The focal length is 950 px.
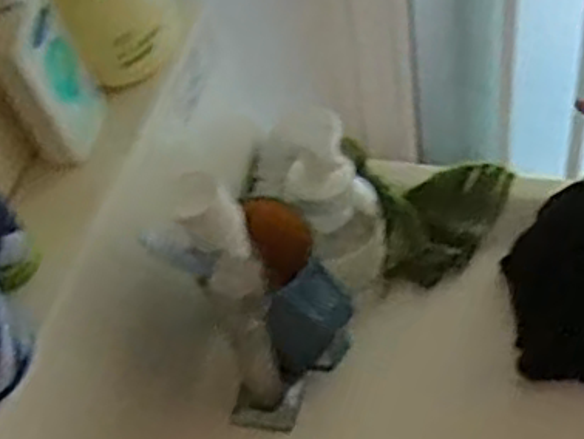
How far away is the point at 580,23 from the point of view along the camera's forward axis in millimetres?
1136

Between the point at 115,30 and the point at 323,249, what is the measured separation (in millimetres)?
191

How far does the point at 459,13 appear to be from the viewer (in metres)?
1.148

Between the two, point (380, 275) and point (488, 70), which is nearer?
point (380, 275)

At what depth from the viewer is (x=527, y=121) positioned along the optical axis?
1.232 meters

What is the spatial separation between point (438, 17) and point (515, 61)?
0.117 metres

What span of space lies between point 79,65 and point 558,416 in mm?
363

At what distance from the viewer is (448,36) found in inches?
46.12

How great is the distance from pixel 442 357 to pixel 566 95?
671mm

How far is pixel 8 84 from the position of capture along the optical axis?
51.4 cm

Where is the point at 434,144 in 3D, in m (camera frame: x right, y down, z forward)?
(0.193, -0.101, 1.264)

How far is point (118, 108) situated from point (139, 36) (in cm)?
4.9

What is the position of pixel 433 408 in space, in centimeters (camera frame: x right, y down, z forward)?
(9.2, 12.3, 60.5)

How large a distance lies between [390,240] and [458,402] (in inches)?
4.97

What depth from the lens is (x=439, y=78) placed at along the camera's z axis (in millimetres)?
1212

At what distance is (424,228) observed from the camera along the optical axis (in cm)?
67.1

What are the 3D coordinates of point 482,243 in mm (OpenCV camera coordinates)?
(137, 17, 670)

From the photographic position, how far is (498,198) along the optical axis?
26.60 inches

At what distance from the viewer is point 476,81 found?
1208 mm
